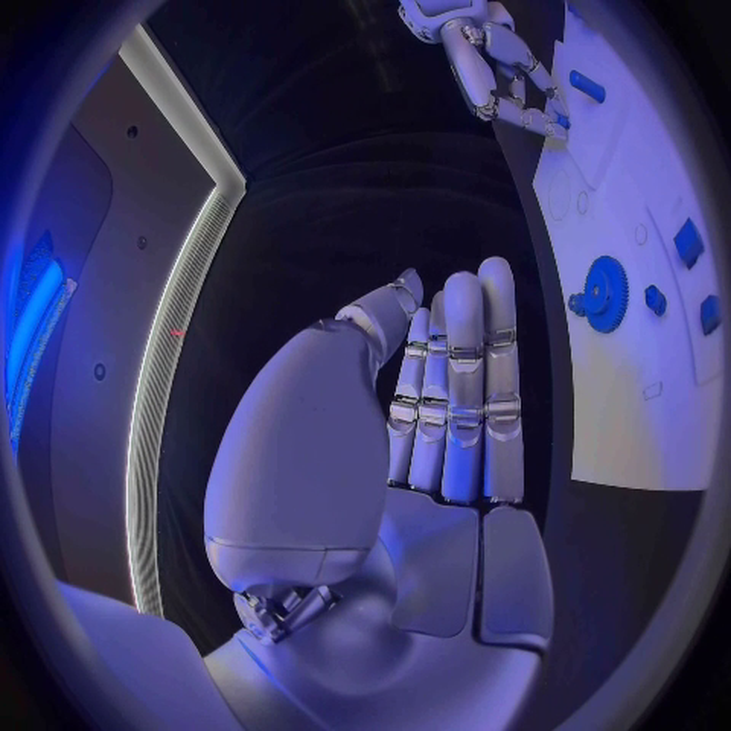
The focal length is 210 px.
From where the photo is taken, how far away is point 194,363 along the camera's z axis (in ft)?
2.96

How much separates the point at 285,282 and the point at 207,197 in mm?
1128

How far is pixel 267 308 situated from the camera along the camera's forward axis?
0.80 m

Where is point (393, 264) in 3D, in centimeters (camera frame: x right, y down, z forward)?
(8.6, -27.4, 65.7)

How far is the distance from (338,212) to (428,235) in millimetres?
417

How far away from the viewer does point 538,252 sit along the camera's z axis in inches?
9.45

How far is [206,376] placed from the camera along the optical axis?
2.756 ft

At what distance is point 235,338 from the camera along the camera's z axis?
829 mm

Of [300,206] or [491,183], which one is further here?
[300,206]

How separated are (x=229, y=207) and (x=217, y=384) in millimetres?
1181

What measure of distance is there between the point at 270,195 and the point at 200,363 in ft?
3.06

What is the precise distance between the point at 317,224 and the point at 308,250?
0.12 m

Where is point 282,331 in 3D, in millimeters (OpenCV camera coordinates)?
(-324, -108, 742)

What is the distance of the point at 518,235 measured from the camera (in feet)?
1.79

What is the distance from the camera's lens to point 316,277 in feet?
2.46

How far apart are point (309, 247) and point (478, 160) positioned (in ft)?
2.69

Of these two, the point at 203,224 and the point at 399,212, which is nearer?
the point at 399,212

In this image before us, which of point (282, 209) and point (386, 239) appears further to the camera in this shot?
point (282, 209)

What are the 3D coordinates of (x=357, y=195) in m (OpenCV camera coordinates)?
(-0.048, -0.612, 0.805)

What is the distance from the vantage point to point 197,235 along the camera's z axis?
3.353 ft

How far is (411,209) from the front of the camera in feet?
2.28
